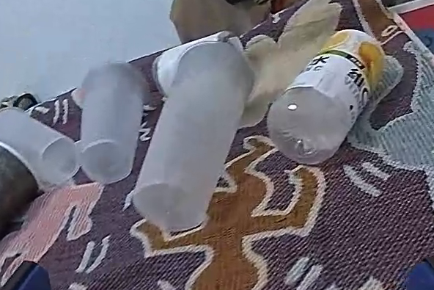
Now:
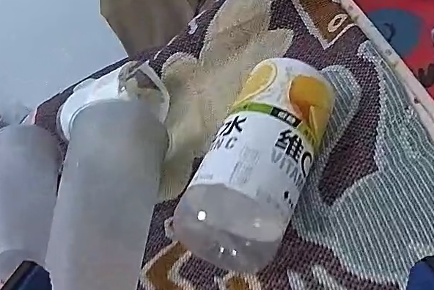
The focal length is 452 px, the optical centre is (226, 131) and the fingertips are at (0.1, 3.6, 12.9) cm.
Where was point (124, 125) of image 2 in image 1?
[224, 63]
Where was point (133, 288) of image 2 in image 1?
[216, 177]
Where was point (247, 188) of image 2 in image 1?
[328, 92]
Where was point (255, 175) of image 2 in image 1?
[334, 86]
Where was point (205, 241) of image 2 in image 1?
[286, 137]
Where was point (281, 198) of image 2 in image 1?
[348, 108]
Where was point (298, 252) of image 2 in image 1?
[352, 154]
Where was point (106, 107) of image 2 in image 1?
[209, 49]
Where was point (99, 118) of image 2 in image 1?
[208, 54]
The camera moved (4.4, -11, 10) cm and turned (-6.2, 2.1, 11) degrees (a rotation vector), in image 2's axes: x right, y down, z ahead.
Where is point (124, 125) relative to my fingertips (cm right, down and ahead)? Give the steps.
Same point in image 1: (224, 63)
Lens distortion: small
With the camera's turn undone = (224, 63) rotated by (6.2, -2.1, -11) degrees = (189, 15)
Shift in y = 15 − 125 = -110 px
Pixels from centre = 15 − 131 = -116 px
Depth = (focal length × move down − pixels from centre × move ahead) ÷ shift = (452 × (-11) − (-116) × 10) ÷ (-110) = (-4972 − (-1160)) ÷ (-110) = -3812 ÷ (-110) = 34.7 cm
Right of the camera ≈ -8.0 cm
Down from the camera ≈ -0.5 cm
From the fingertips = (right, down, depth) − fingertips = (-8.0, -0.5, 34.7) − (0.1, 3.6, 12.9) = (-8.1, -4.1, 21.8) cm
Between the fingers? no
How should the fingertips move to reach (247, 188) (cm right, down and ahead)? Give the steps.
Same point in image 1: (328, 92)
Lens distortion: small
With the camera's turn undone = (328, 92) rotated by (6.2, -2.1, -11) degrees = (298, 25)
Shift in y = 25 − 188 = -163 px
Pixels from centre = 25 − 131 = -106 px
Depth = (focal length × move down − pixels from centre × move ahead) ÷ shift = (452 × (-11) − (-106) × 10) ÷ (-163) = (-4972 − (-1060)) ÷ (-163) = -3912 ÷ (-163) = 24.0 cm
Right of the camera = (x − centre x) × depth ÷ focal length = (247 − 226) × 24.0 ÷ 452 = 1.1 cm
Down from the camera = (y − centre y) × depth ÷ focal length = (188 − 131) × 24.0 ÷ 452 = 3.0 cm
From the fingertips = (right, down, depth) − fingertips = (1.1, 3.0, 24.0) − (0.1, 3.6, 12.9) = (1.0, -0.6, 11.1) cm
Between the fingers? no
